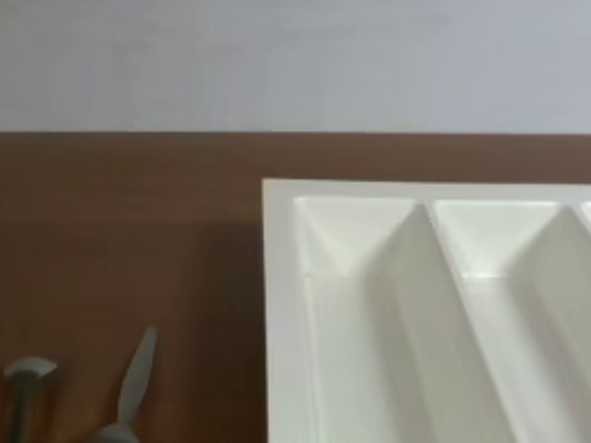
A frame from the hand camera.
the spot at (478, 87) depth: 0.631 m.
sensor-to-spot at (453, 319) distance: 0.355 m.
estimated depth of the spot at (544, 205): 0.438 m.
